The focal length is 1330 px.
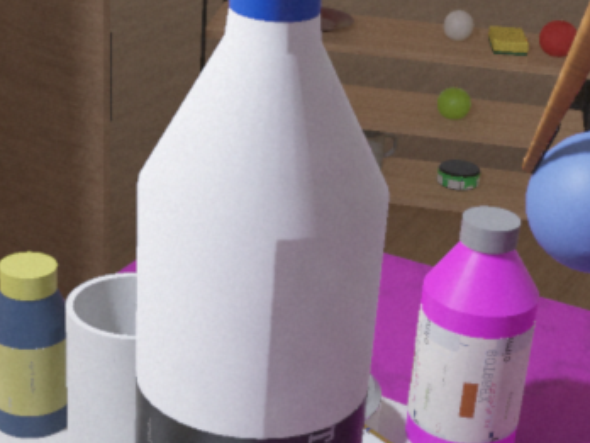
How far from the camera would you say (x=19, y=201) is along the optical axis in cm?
195.7

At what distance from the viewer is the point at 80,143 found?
1.85m

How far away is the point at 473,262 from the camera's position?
689 mm

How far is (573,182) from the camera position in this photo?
1.981 feet

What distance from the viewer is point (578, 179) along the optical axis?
603 millimetres

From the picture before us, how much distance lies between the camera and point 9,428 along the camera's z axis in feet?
2.35

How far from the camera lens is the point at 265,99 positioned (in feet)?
1.42

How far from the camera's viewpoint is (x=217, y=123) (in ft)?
1.43

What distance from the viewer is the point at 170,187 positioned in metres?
0.44
